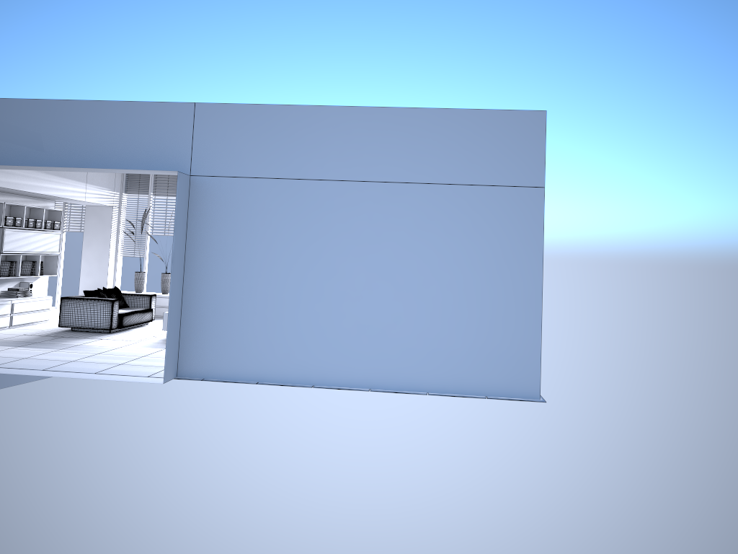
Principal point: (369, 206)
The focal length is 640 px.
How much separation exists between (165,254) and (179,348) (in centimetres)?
1933

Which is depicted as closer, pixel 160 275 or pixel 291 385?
pixel 291 385

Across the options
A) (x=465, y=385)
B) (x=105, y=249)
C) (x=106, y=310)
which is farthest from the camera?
(x=105, y=249)

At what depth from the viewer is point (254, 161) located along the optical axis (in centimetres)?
708

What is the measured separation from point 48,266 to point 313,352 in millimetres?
7503

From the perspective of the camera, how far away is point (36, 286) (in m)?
11.8

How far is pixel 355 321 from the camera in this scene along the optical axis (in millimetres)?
6833

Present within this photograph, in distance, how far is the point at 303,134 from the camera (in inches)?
278

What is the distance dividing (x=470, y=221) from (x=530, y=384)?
181 centimetres

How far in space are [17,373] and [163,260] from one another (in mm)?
18959

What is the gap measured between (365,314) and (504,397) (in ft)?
5.54

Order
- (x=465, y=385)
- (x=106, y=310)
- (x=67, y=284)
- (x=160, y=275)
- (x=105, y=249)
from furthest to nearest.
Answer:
(x=160, y=275) > (x=67, y=284) > (x=105, y=249) > (x=106, y=310) > (x=465, y=385)

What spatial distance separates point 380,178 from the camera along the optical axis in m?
6.94

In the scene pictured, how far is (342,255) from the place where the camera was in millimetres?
6903

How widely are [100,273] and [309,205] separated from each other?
8.11 m

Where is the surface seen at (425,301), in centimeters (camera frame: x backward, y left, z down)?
(-679, -60, 101)

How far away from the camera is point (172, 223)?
44.7ft

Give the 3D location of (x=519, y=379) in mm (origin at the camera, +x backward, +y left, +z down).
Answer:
(-6638, -1578, 1811)

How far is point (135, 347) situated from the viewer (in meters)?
8.88

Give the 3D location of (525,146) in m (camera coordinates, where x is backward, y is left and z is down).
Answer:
(-6.83, -1.68, -0.65)

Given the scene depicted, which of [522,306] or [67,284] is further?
[67,284]

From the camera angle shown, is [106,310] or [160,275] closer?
[106,310]

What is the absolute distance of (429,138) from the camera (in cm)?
693
